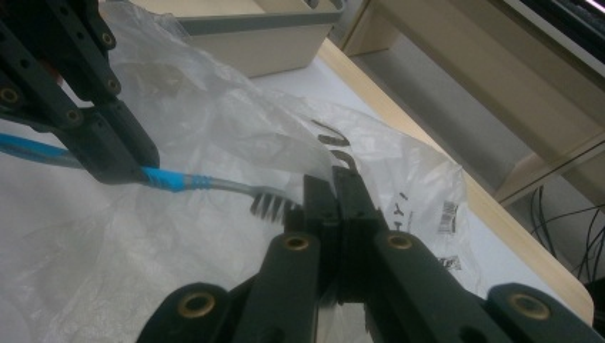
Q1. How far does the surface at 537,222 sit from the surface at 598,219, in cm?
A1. 44.4

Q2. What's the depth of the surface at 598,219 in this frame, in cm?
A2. 174.3

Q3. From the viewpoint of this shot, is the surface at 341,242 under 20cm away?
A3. Yes

